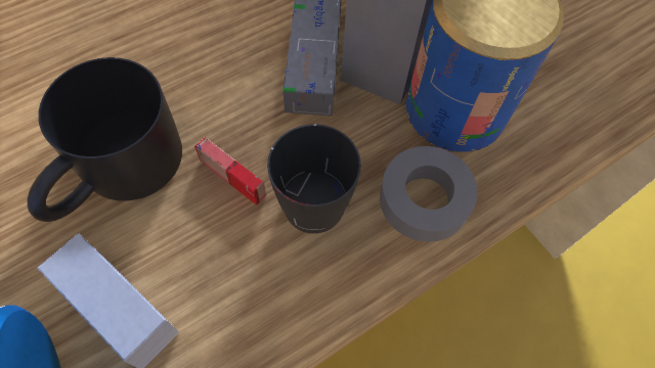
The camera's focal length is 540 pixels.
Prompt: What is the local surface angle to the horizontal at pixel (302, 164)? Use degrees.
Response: 82

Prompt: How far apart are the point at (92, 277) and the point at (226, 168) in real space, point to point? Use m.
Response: 0.10

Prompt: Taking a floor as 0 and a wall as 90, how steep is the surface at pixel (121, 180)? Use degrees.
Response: 89

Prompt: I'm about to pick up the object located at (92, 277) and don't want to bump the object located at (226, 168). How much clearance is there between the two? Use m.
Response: 0.09

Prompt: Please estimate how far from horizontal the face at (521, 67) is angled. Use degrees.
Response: 90

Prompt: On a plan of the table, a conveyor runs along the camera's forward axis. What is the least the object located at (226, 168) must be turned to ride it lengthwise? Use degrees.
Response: 53

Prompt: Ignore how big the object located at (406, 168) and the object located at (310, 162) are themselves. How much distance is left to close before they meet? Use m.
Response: 0.02

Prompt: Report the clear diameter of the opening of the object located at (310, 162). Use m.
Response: 0.05

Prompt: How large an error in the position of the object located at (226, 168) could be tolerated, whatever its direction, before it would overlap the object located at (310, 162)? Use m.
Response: 0.01

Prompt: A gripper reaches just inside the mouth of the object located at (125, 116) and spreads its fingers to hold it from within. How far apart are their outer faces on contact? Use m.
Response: 0.07

